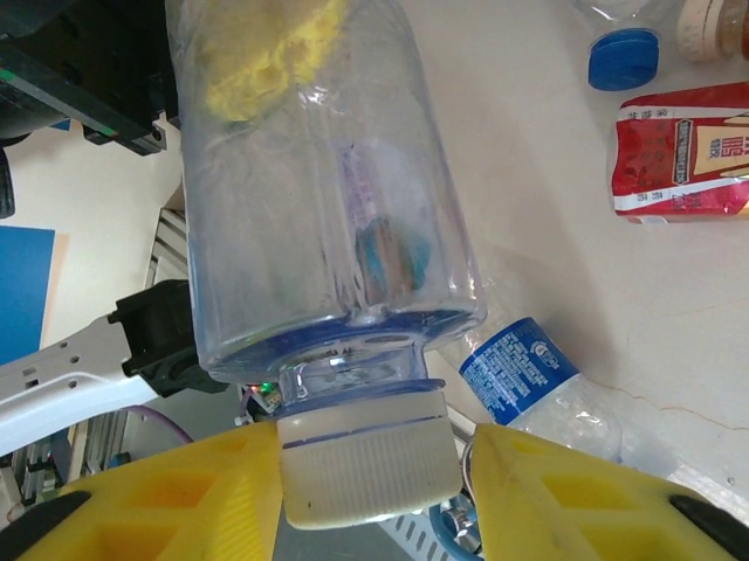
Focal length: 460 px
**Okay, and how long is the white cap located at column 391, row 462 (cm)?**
3.1 cm

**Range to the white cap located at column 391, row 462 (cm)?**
7.7 cm

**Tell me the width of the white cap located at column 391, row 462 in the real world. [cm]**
2.0 cm

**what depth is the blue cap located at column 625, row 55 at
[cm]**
22.9 cm

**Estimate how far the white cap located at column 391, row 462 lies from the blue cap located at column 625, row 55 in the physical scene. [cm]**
24.4 cm

